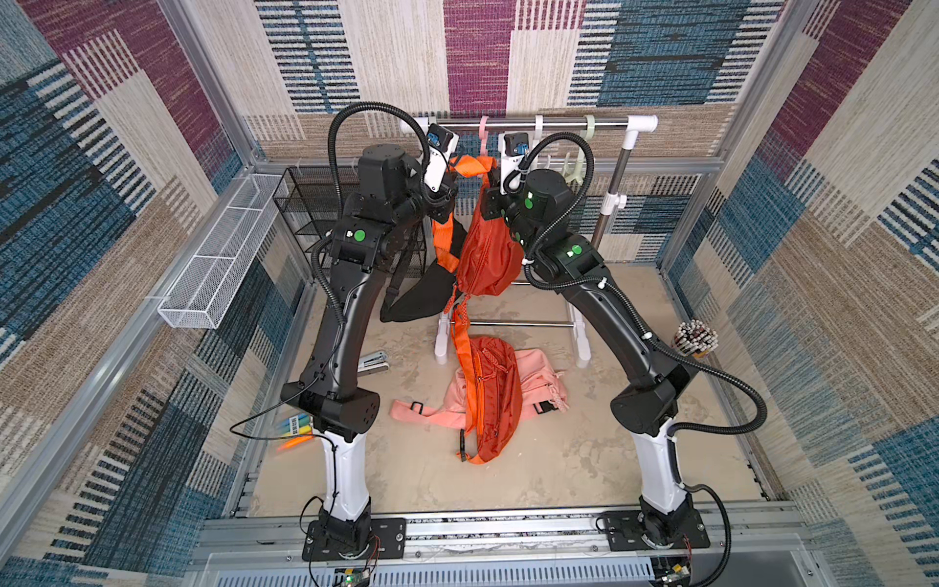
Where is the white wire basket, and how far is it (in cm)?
(257, 205), 90.7 cm
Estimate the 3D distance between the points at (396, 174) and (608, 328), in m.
0.37
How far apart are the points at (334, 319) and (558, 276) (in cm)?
31.5
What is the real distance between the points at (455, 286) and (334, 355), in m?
0.45
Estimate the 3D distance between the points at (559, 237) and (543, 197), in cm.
8.7
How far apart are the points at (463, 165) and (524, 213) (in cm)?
15.9
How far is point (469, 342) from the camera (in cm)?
96.5
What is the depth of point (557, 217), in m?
0.51
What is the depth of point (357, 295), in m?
0.48
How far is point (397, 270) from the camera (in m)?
0.89
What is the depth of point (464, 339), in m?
0.97
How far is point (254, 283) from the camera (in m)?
0.96
